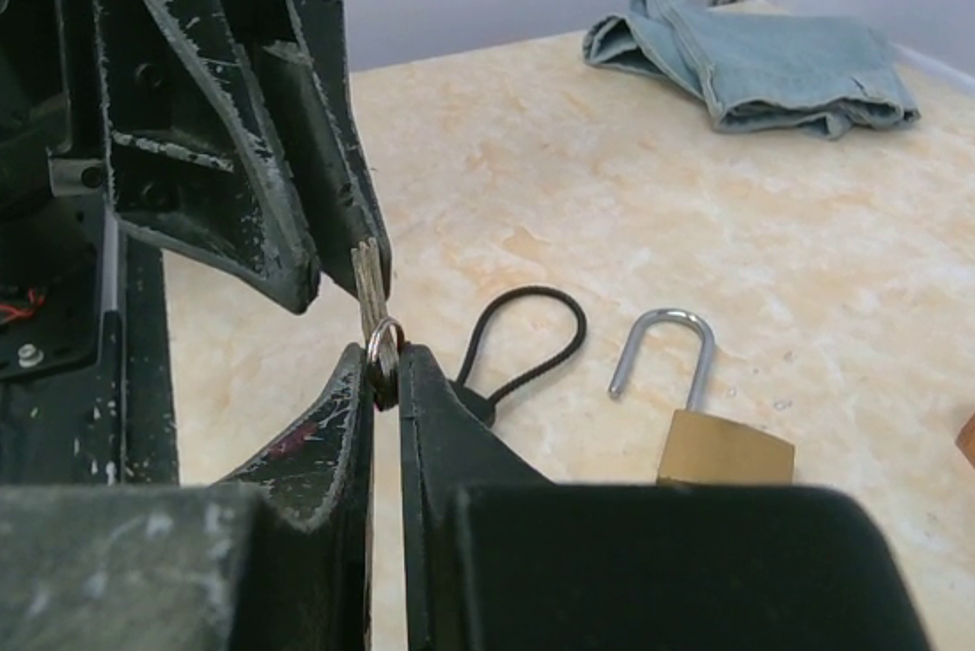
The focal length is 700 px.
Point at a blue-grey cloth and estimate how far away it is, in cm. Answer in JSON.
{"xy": [766, 71], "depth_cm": 57.6}
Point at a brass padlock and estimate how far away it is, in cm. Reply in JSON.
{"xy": [711, 449], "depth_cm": 32.7}
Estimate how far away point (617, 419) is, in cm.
36.5
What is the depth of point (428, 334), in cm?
42.0
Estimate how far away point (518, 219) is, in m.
0.504
